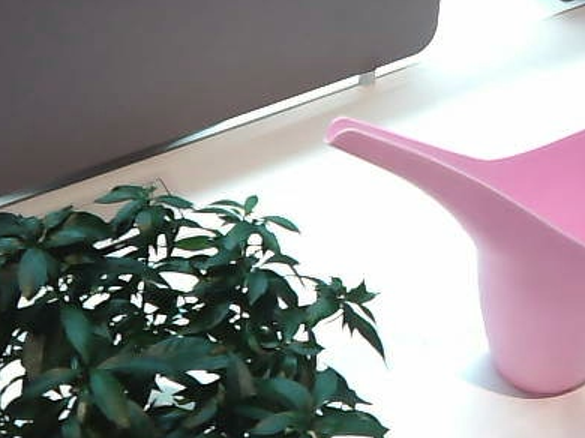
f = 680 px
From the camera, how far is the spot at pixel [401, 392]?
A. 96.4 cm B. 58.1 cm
B
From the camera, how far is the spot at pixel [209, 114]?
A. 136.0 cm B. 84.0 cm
B
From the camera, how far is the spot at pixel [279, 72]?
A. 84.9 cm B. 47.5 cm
A
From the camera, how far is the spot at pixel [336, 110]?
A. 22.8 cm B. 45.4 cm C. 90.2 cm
C
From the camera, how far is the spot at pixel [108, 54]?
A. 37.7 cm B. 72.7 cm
B
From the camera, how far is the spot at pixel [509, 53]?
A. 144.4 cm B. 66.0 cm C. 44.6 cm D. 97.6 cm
D
